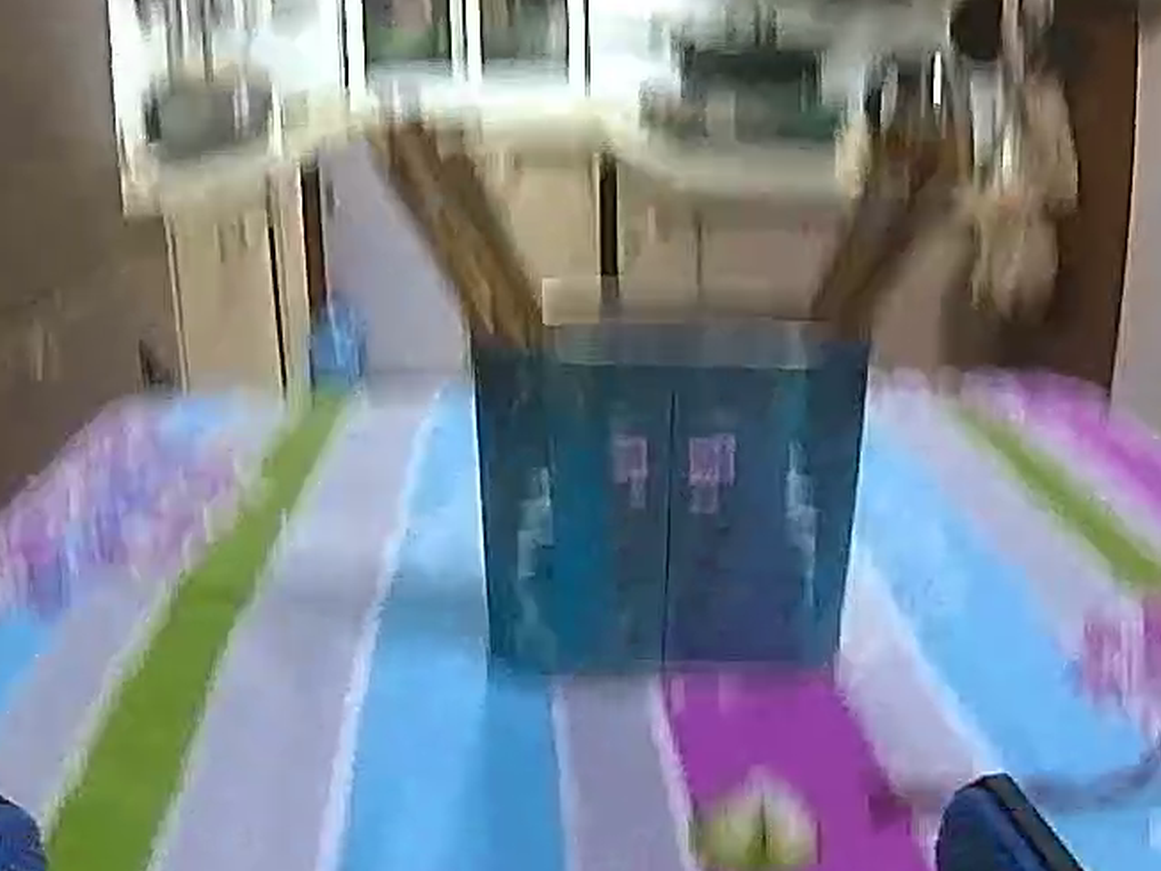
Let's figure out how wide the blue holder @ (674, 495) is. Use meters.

Around 0.149 meters

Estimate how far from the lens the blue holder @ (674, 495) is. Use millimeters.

Around 407 millimeters

